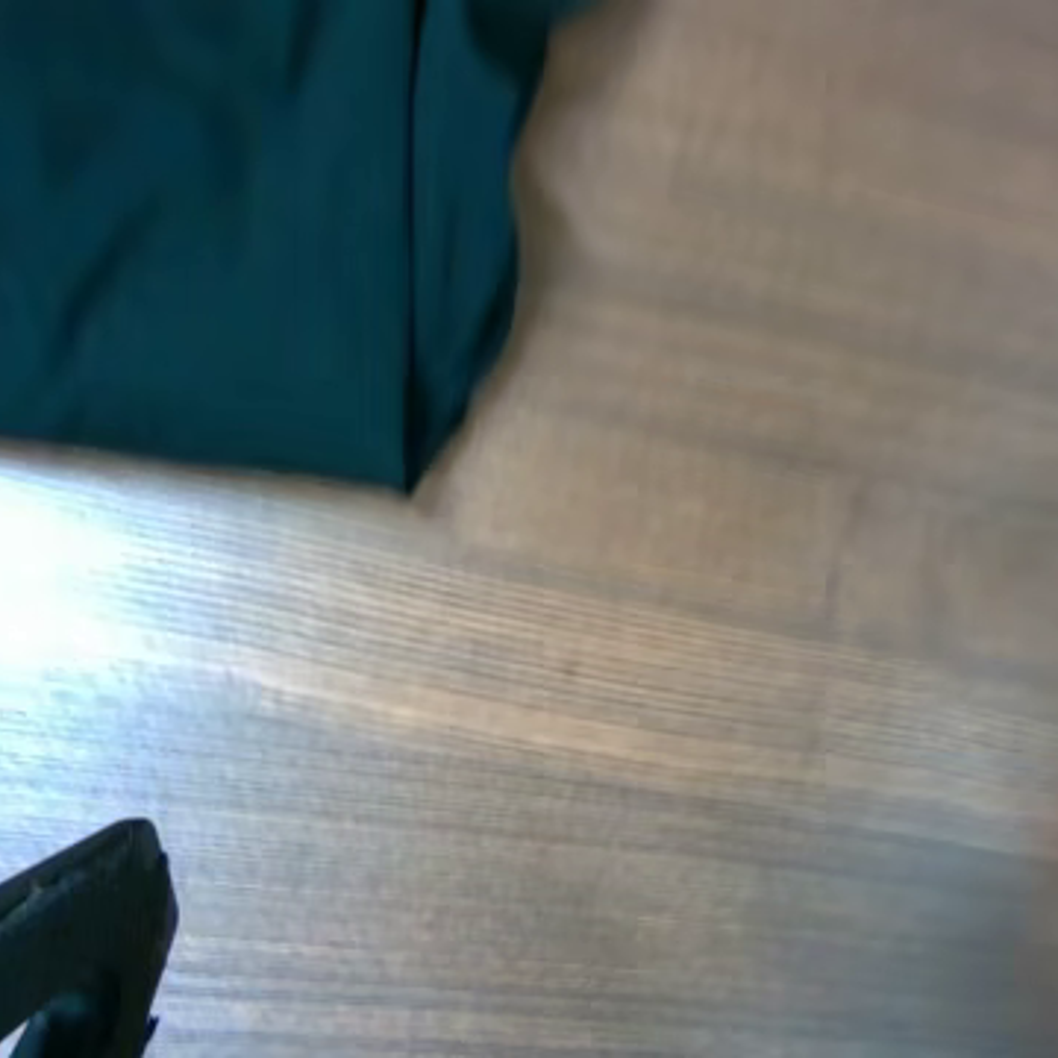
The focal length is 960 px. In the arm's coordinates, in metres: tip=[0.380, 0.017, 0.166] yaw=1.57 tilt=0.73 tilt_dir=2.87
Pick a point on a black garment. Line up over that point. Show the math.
Black garment: at (98, 221)
Where the gripper would land: (485, 806)
Error right in the image ≈ -0.102 m
Error up in the image ≈ 0.135 m
Image right, in the arm's axes = (cos(yaw), sin(yaw)) = (cos(1.57), sin(1.57)) = (0.001, 1.000)
Image up, in the arm's axes = (-sin(yaw), cos(yaw)) = (-1.000, 0.001)
Move = error right × image right + error up × image up = -0.102 × (0.001, 1.000) + 0.135 × (-1.000, 0.001) = (-0.135, -0.102) m
Target = tip + move = (0.380, 0.017) + (-0.135, -0.102) = (0.245, -0.085) m
Distance to move = √((-0.135)² + (-0.102)²) = 0.169 m
Lined up before the move (within 0.02 m)? 0.169 ≥ 0.02, so no
